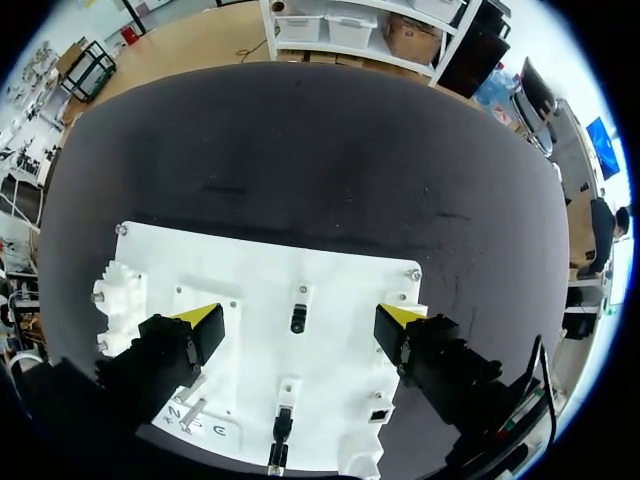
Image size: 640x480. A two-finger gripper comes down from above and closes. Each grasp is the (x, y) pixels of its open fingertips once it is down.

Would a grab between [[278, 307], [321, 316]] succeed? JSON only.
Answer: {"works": true}

